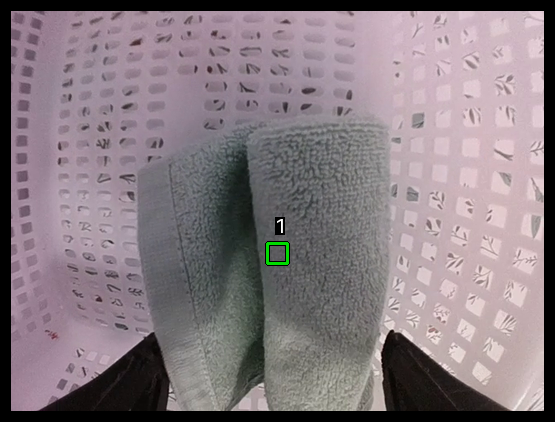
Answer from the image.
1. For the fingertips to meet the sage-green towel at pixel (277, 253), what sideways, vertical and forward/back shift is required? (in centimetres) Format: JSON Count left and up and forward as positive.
{"left_cm": 0.0, "up_cm": 4.1, "forward_cm": 0.3}
